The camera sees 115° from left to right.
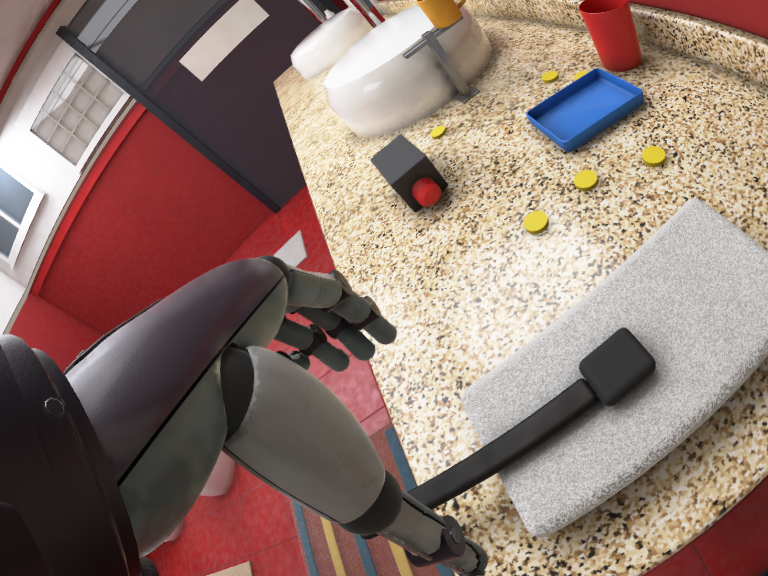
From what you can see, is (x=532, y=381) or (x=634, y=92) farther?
(x=634, y=92)

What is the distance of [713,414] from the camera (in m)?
0.26

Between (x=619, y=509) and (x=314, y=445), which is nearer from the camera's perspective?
(x=314, y=445)

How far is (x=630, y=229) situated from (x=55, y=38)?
3685 millimetres

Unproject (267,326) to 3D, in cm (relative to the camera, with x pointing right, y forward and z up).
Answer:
(-3.2, 10.2, -1.1)

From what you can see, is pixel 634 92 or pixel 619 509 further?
pixel 634 92

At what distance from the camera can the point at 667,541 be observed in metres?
0.23

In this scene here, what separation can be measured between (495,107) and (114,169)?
3261 mm

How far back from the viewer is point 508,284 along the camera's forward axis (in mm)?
485

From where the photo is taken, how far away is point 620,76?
20.86 inches

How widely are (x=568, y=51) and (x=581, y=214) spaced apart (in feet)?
1.56

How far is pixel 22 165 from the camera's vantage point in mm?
2186

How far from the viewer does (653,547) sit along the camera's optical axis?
23.0 centimetres

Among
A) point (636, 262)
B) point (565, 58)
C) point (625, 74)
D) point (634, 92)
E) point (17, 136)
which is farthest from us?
point (17, 136)

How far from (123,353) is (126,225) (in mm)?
3779

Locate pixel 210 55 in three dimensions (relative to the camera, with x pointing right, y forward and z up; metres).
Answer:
(-1.273, 2.241, 1.706)

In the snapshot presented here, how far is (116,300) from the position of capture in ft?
11.09

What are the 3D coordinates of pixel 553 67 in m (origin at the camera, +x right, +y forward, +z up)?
(0.356, 0.655, 0.463)

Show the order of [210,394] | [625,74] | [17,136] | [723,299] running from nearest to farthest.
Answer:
[210,394] < [723,299] < [625,74] < [17,136]

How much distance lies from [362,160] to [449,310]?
0.54 metres

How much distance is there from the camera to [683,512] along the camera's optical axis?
0.23 meters

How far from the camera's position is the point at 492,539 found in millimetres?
330

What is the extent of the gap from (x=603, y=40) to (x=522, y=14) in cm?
44.9
